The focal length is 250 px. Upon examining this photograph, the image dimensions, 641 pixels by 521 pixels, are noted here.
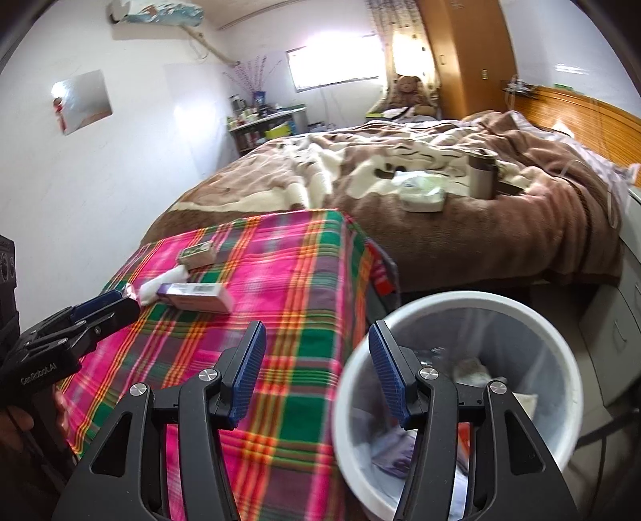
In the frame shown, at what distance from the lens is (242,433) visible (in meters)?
0.17

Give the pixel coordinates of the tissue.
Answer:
(156,283)

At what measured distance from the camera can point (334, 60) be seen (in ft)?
6.10

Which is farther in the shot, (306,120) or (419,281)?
(306,120)

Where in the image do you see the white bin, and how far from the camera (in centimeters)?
(461, 301), 22.6 centimeters

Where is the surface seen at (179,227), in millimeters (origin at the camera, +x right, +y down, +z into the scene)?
(-420, -121, 685)

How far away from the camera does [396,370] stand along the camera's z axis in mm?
82

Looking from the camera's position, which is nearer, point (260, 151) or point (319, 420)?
point (319, 420)

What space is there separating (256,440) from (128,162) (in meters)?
1.69

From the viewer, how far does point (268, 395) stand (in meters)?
0.20

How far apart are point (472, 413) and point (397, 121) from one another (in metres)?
2.25

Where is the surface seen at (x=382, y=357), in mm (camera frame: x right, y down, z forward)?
(29, 38, 96)

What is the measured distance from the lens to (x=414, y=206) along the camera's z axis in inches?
19.75

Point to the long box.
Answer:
[198, 295]

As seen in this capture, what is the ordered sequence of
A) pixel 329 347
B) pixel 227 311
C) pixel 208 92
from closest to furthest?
pixel 329 347, pixel 227 311, pixel 208 92

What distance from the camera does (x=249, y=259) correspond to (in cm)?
37.8

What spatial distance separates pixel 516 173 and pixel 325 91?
7.365ft

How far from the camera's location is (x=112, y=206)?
106.2 centimetres

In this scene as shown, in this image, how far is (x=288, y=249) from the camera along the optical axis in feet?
1.23

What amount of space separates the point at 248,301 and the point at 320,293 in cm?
9.2
